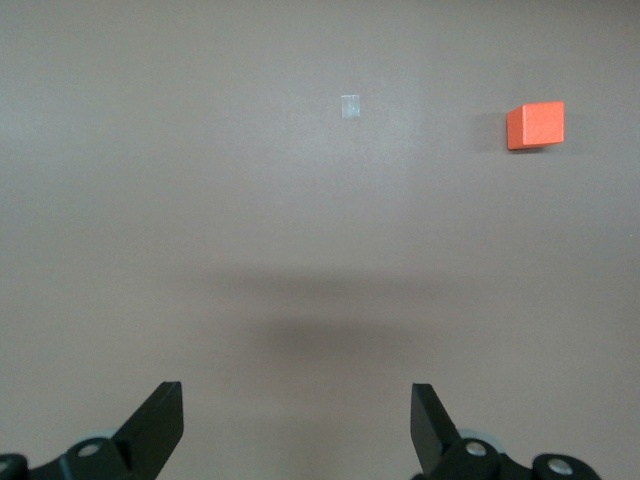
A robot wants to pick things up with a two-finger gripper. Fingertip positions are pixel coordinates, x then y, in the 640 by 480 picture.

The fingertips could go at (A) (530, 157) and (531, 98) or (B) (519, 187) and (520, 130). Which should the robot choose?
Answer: A

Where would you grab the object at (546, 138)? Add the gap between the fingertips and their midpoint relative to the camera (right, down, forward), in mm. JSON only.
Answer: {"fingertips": [[525, 100], [539, 155]], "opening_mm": 74, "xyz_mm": [270, -150, 498]}

